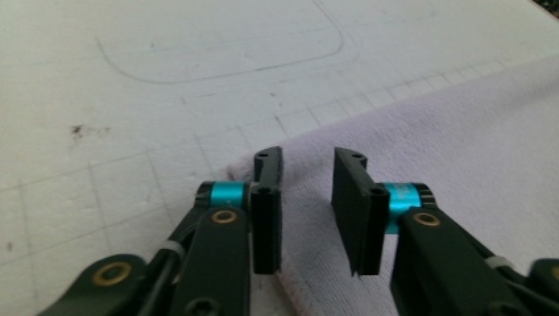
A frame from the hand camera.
What is the depth separation between the point at 186,37 and the point at 531,79, the farther of the two?
A. 1.0 cm
B. 6.7 cm
C. 1.9 cm
D. 3.6 cm
Answer: B
Give me the range from the camera to the towel at 462,152.
A. 32.6 cm
B. 16.2 cm
Answer: B
Say how far the point at 531,79 is from the towel at 462,152.
A. 25.5 cm
B. 12.2 cm
C. 36.9 cm
D. 17.6 cm
Answer: B
From the camera's point of view, how much farther is the point at 191,107 than the point at 315,244?
A. 2.1 cm
B. 3.5 cm
C. 5.7 cm
D. 9.4 cm
Answer: B
Camera distance of the point at 466,61?
A. 22.2 cm
B. 45.6 cm
C. 93.6 cm
D. 192.2 cm
Answer: A
need distance the point at 191,107 to the point at 430,63
A. 17.3 cm
B. 28.2 cm
C. 46.2 cm
D. 75.6 cm
Answer: A
need distance the point at 315,244 to the point at 466,61
A. 12.8 cm
B. 7.7 cm
C. 35.3 cm
D. 21.3 cm
Answer: D
